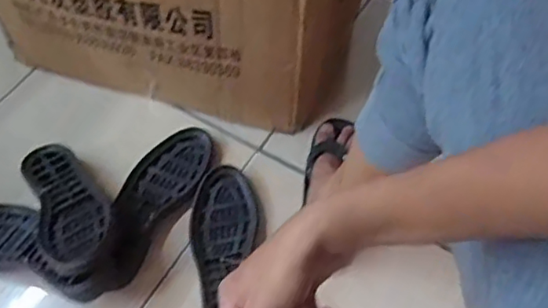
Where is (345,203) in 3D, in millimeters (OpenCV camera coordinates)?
(45, 32, 371)

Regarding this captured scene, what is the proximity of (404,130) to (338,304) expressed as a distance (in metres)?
0.30

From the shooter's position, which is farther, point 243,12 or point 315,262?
point 243,12

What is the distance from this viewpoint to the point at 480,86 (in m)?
0.44

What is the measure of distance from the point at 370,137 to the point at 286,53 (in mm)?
251

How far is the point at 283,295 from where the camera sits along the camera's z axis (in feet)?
1.20

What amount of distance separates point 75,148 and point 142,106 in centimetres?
13.0

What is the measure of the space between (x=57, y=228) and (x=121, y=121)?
10.41 inches

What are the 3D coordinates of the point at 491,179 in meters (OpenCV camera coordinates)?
(0.129, 0.015, 0.349)

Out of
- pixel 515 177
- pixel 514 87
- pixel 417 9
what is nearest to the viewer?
pixel 515 177

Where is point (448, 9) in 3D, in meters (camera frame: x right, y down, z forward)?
(0.137, -0.113, 0.460)

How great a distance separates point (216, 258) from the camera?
31.55 inches

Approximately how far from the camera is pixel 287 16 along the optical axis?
0.76m

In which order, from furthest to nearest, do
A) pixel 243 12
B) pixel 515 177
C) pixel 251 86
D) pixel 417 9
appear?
pixel 251 86, pixel 243 12, pixel 417 9, pixel 515 177

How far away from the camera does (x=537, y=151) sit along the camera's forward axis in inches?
13.49

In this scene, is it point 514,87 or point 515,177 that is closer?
point 515,177

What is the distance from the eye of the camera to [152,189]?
2.878ft

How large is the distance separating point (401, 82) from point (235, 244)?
0.38m

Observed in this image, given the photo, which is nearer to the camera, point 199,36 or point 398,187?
point 398,187

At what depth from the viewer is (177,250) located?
81.8 cm

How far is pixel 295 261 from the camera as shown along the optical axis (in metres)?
0.37

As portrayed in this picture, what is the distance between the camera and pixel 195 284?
0.79m

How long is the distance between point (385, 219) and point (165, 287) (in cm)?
49.7
